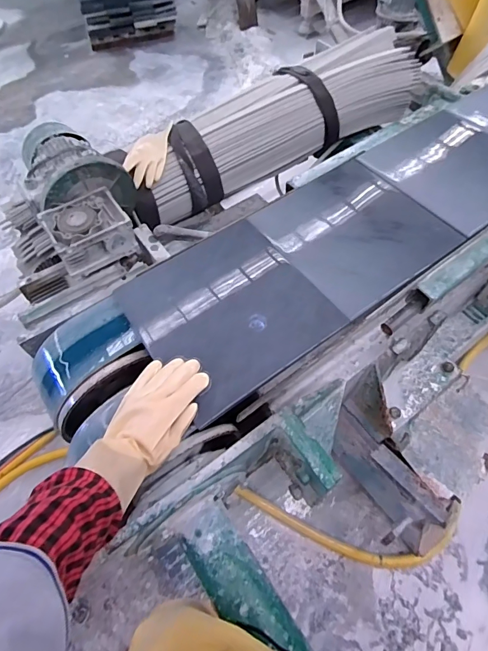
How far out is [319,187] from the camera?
847 mm

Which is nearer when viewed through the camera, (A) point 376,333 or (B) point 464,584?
(A) point 376,333

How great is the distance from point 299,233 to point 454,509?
954 millimetres

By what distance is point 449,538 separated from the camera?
1.20 meters

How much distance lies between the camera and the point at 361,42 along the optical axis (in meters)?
1.10

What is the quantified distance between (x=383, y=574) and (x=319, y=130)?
4.041 ft

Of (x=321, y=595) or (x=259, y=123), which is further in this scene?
(x=321, y=595)

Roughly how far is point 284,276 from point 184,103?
1886 millimetres

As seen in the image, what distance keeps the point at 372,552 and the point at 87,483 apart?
1026 mm

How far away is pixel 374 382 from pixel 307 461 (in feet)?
1.03

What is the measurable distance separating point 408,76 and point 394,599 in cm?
141.7

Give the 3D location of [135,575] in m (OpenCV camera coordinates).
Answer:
(-0.297, 0.675, 1.152)

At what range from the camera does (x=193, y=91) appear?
2.25 metres

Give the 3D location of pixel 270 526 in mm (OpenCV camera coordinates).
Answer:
(74, 581, 1234)

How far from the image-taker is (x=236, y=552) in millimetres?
628

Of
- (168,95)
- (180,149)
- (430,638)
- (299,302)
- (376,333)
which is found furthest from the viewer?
(168,95)

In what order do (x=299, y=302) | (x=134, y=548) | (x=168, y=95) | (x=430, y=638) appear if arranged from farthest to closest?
(x=168, y=95)
(x=430, y=638)
(x=299, y=302)
(x=134, y=548)

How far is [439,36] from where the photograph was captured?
1.12m

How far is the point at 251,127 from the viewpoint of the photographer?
1.04 meters

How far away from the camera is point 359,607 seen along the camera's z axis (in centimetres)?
114.1

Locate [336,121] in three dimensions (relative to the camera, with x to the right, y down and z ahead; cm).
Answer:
(25.7, -57.0, 108.6)

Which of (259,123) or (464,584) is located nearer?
(259,123)

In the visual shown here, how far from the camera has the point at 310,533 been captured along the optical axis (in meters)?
1.22
